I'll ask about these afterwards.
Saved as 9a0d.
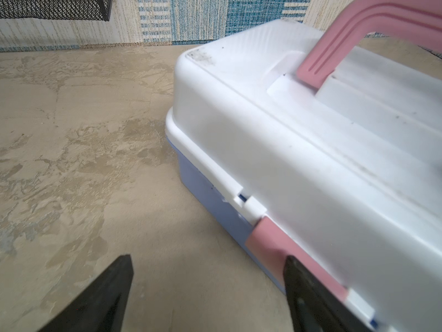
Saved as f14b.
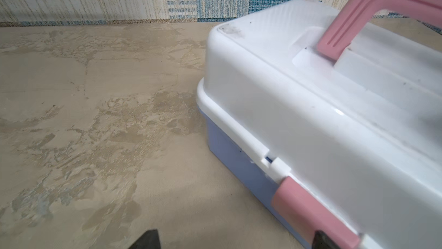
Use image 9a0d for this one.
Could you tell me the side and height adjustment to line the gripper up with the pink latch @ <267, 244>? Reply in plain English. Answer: 0.034 metres to the right and 0.003 metres up.
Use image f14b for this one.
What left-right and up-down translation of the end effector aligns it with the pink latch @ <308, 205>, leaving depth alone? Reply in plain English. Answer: 0.045 metres to the right and 0.005 metres up should do it.
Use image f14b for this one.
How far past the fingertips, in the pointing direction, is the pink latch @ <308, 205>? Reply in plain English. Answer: 0.018 metres forward.
